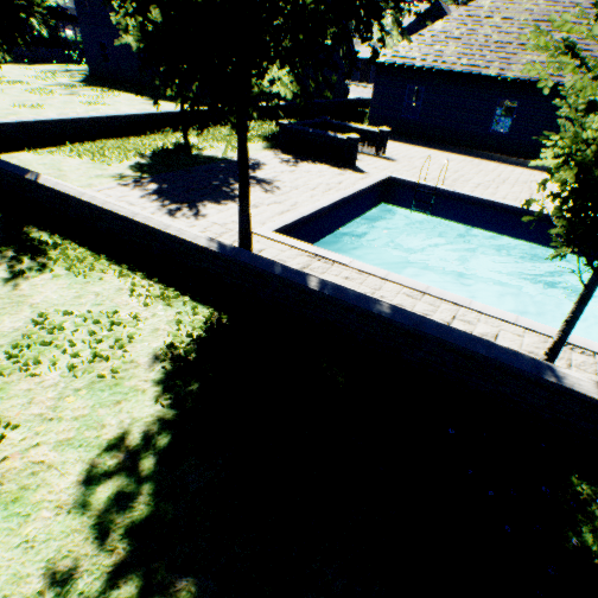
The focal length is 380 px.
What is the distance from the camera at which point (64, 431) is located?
4146 mm

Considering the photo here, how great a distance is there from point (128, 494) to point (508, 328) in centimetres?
610

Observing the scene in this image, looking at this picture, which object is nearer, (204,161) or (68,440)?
(68,440)

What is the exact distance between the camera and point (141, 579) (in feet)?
9.76

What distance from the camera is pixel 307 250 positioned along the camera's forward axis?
8315 millimetres

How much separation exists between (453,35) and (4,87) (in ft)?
86.4

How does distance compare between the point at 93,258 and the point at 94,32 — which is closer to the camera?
the point at 93,258

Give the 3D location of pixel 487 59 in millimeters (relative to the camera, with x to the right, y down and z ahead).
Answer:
(9729, -12187, 19844)

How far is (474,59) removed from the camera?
20.1 m

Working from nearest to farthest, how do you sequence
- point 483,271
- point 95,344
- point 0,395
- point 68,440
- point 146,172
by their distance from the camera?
1. point 68,440
2. point 0,395
3. point 95,344
4. point 146,172
5. point 483,271

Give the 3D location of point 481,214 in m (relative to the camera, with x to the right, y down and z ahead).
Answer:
(6.45, -2.94, 13.24)

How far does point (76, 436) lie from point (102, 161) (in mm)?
11187

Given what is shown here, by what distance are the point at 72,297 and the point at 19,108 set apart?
18541mm

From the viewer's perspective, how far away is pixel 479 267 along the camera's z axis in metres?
13.7

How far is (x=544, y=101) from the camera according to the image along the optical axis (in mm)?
18757

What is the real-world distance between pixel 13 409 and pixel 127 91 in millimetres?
29870

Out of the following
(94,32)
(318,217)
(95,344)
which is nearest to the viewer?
(95,344)

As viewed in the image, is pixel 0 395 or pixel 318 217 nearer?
pixel 0 395

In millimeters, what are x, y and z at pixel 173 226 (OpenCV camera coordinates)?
(-2162, -1246, 6909)

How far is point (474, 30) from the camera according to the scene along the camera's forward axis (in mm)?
20910

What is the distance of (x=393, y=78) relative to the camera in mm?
22265

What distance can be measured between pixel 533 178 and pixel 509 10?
11008 millimetres

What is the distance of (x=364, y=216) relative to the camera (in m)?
14.0
